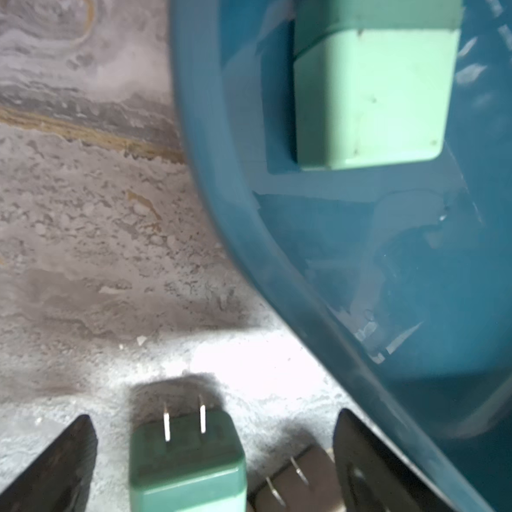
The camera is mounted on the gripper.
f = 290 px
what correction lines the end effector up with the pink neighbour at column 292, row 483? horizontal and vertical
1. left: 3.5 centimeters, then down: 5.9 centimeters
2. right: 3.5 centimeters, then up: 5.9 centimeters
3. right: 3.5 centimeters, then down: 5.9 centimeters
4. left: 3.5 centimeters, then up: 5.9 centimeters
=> 3
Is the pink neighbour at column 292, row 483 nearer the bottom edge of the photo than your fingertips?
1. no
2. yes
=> 2
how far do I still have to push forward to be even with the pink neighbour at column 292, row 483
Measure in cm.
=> 1.3 centimeters
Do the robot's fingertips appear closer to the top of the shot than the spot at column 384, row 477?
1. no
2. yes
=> 2
